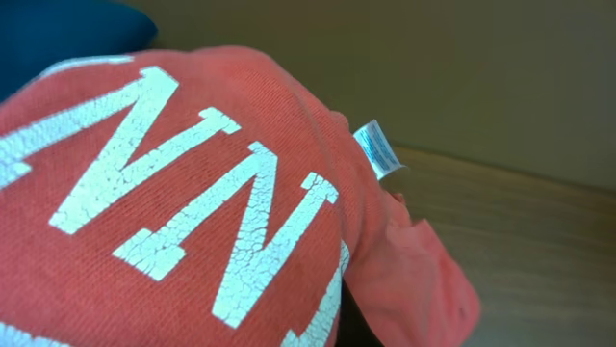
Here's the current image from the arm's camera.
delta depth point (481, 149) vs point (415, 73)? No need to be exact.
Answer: 9 centimetres
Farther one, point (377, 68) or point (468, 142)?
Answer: Point (468, 142)
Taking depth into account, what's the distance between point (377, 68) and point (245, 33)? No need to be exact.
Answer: 11 centimetres
